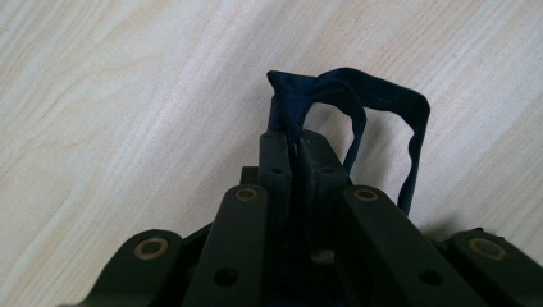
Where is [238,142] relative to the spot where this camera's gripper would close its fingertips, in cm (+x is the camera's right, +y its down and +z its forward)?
(-2.4, -0.7, 0.5)

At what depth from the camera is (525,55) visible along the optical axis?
106mm

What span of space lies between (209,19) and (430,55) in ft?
0.297

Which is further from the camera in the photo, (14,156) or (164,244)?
(14,156)

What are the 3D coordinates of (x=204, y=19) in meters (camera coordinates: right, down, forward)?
(-0.028, -0.056, 0.115)

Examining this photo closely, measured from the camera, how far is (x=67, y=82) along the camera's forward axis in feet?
0.398

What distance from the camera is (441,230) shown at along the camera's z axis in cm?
11.1

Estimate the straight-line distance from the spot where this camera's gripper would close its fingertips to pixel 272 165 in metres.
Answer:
0.029

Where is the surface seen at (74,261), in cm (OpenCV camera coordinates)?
(-8.9, 4.9, 12.5)

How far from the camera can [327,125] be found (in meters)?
0.101

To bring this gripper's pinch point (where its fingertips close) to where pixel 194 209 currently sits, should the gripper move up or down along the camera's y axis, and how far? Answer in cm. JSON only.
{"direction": "down", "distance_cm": 2.2}

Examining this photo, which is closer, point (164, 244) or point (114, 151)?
point (164, 244)

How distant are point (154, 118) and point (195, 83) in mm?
23

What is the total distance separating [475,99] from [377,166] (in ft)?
0.152

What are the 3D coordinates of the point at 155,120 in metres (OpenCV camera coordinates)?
(-0.050, -0.014, 0.119)

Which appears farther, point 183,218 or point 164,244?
point 183,218

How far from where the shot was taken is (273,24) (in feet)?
0.372

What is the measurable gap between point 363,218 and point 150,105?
0.098 m

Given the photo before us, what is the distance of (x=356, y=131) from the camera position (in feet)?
0.335

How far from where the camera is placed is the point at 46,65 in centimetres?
12.2

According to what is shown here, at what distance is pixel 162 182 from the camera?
120 millimetres

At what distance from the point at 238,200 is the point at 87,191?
0.290 ft

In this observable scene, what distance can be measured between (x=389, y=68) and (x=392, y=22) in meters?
0.018

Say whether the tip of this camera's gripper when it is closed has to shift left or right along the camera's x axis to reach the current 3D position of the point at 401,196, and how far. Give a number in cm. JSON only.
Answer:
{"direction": "right", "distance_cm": 4.2}

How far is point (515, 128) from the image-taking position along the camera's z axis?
108 mm
